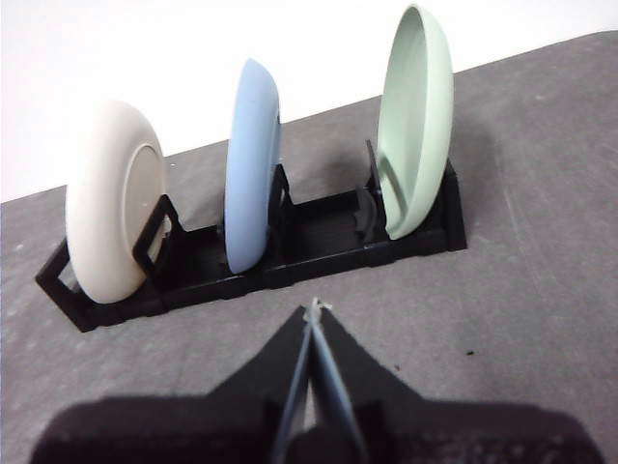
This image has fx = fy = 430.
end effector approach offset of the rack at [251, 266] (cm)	24
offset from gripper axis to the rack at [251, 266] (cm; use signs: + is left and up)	(6, -10)
